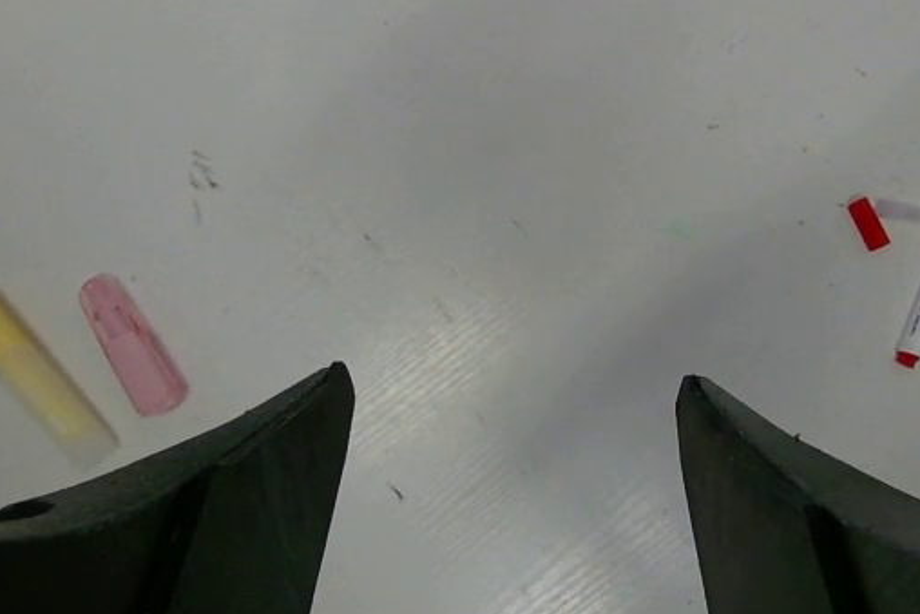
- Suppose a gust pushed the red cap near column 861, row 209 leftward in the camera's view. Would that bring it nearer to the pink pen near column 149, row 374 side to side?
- yes
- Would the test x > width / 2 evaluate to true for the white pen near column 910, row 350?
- yes
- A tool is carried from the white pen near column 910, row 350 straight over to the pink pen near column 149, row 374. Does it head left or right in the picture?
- left
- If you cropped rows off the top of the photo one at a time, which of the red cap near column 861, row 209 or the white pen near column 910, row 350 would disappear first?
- the red cap
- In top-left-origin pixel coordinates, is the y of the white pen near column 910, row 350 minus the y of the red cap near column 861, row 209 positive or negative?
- positive
